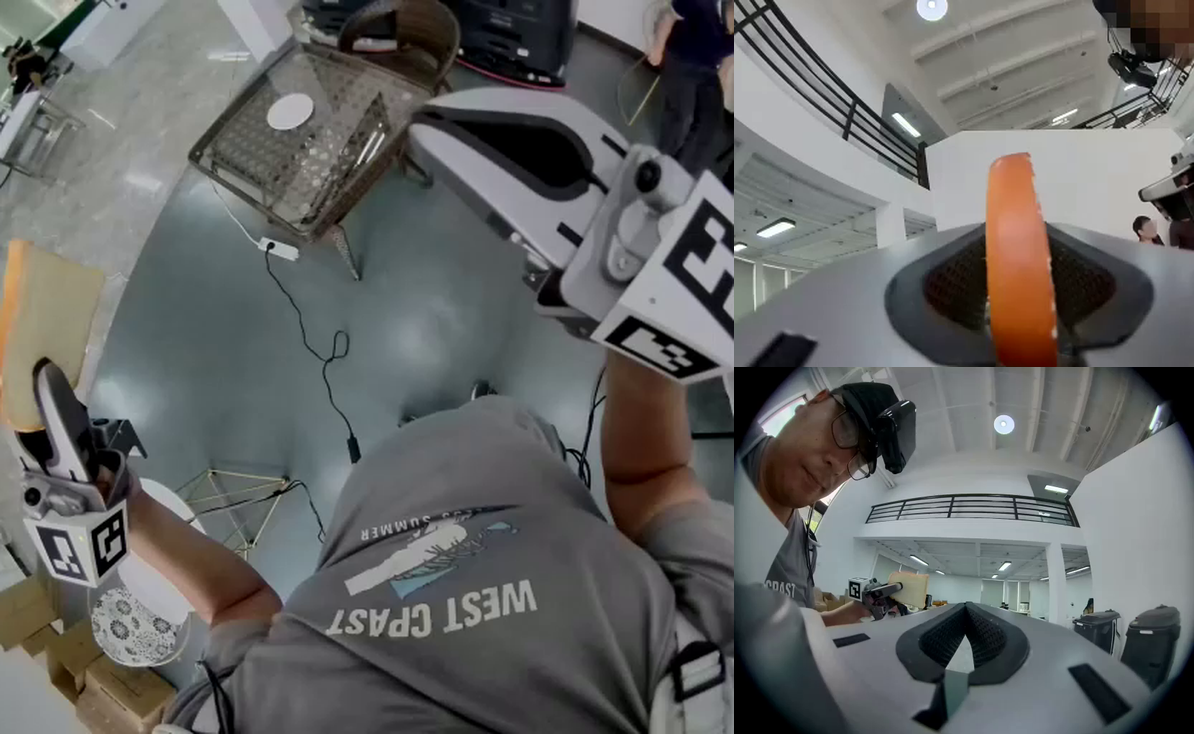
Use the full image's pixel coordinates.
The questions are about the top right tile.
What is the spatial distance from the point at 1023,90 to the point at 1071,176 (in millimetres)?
4657

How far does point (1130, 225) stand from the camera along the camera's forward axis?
75.61 inches

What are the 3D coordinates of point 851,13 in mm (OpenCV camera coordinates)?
(-2041, -2552, 2235)

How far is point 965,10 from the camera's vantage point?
342.8cm

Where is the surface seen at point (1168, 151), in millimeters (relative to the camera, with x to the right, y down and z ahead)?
(2927, -263, 1815)

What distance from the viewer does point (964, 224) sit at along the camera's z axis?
2.87 meters

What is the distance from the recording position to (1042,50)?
4501mm

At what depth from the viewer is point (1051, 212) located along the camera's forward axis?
2419 mm

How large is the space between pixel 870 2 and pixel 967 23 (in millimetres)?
2344

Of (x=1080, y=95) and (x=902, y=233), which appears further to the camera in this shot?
(x=1080, y=95)

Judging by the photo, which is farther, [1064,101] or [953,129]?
[1064,101]

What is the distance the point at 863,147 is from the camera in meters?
2.41

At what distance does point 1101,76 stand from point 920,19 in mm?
6605

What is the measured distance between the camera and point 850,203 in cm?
265.7

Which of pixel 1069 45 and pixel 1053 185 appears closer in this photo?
pixel 1053 185

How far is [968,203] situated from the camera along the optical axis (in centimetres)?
293.9

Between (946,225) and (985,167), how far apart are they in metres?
1.05

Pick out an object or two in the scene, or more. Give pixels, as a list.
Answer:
- bread (1020, 263)
